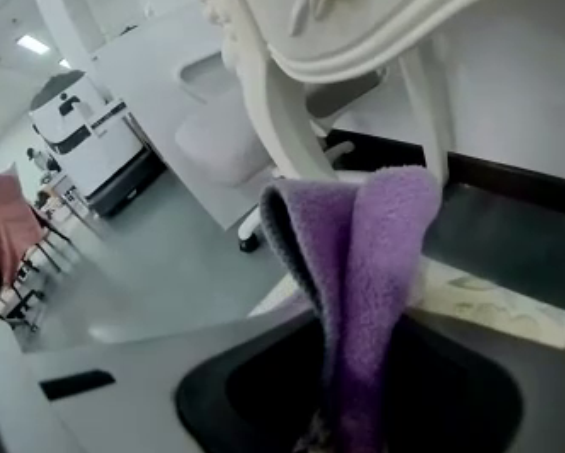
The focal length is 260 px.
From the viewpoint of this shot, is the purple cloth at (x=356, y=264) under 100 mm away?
yes

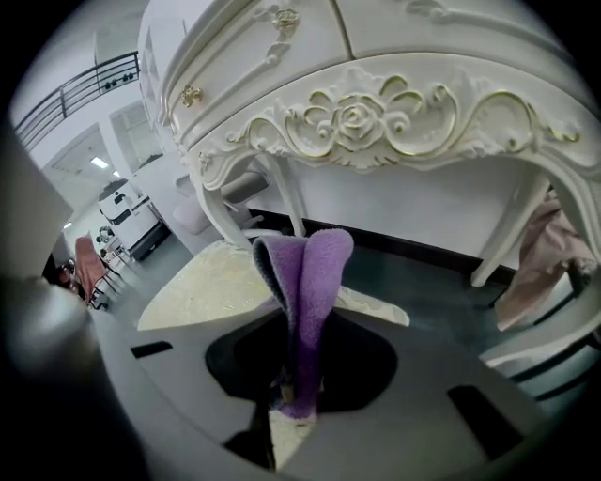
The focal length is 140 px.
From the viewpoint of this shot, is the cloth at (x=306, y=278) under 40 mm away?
no

